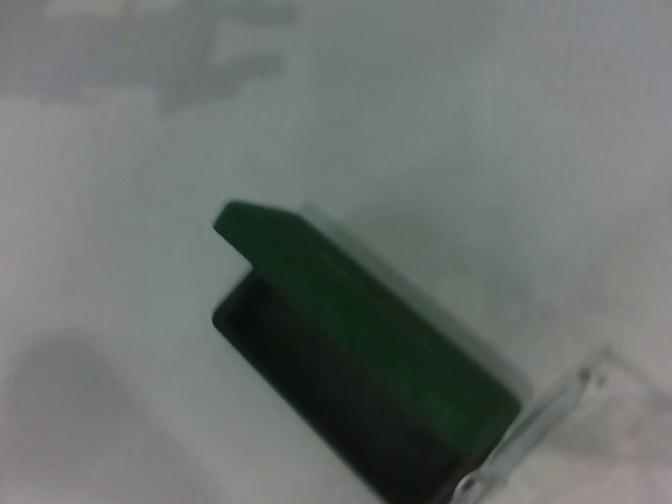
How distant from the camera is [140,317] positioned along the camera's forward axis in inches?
17.07

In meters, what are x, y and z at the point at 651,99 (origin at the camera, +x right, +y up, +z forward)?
(0.161, 0.078, 0.365)

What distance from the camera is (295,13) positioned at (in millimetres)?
460

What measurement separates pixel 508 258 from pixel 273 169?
0.503 ft

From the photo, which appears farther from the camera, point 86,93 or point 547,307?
point 86,93

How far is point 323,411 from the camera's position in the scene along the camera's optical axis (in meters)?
0.364

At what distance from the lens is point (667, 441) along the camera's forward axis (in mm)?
320

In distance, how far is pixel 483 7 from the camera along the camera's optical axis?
0.413 metres

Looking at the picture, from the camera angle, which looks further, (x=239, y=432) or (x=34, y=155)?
(x=34, y=155)

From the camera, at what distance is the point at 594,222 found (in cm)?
35.8

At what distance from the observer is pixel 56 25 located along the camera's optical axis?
21.03 inches

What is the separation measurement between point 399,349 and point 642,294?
5.15 inches

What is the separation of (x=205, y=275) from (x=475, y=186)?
16.8 centimetres

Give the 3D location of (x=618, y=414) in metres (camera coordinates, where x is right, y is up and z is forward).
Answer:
(0.131, -0.076, 0.330)

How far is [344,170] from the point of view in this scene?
0.414m

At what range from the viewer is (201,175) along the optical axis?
0.451 metres

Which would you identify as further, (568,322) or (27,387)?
(27,387)

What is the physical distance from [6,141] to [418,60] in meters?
0.305

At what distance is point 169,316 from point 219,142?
4.54 inches

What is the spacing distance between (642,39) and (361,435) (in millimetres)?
253

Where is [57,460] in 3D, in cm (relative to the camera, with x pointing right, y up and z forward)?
(-16.5, -12.3, 42.1)
